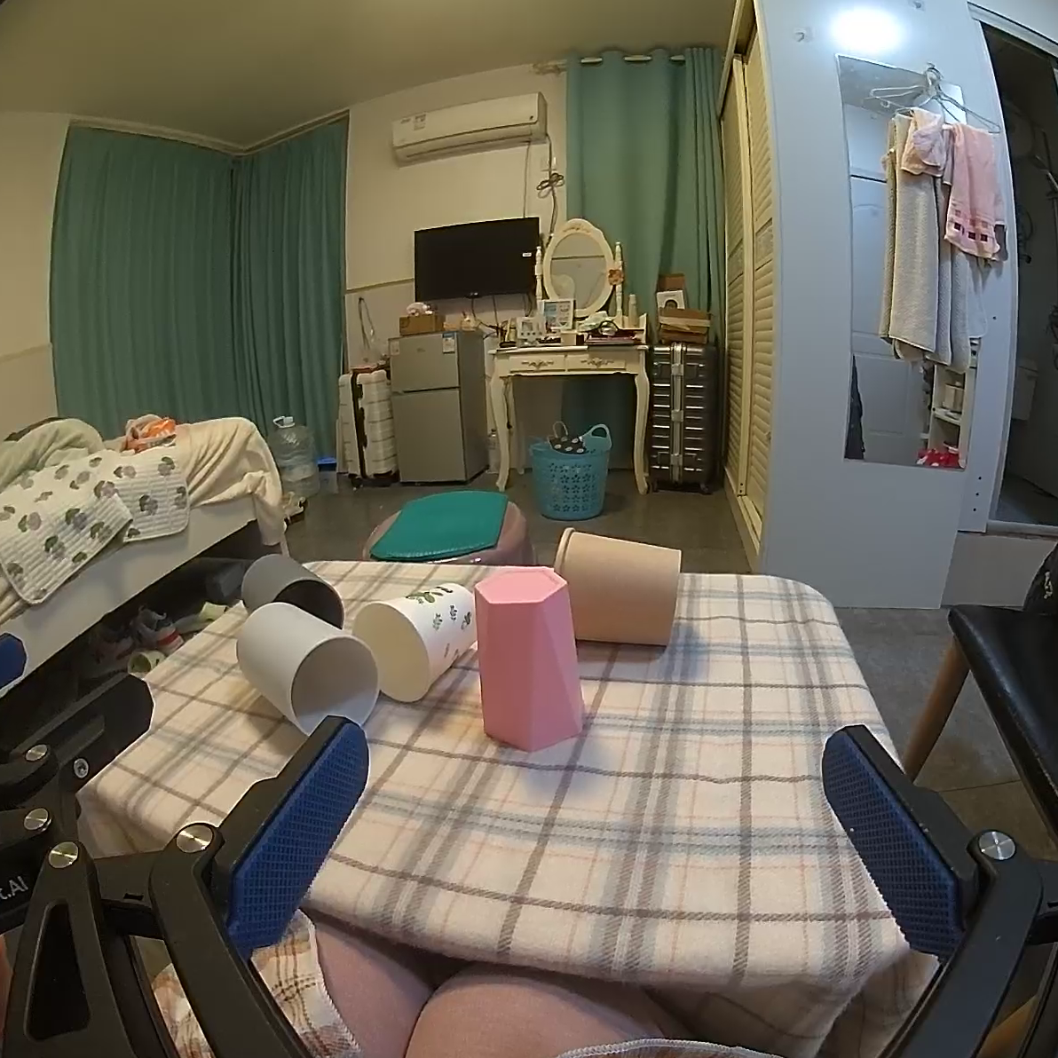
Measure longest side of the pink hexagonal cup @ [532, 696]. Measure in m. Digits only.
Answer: 0.109
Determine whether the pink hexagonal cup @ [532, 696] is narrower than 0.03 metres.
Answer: no
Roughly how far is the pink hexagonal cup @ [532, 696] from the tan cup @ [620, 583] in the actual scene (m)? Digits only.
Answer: 0.115
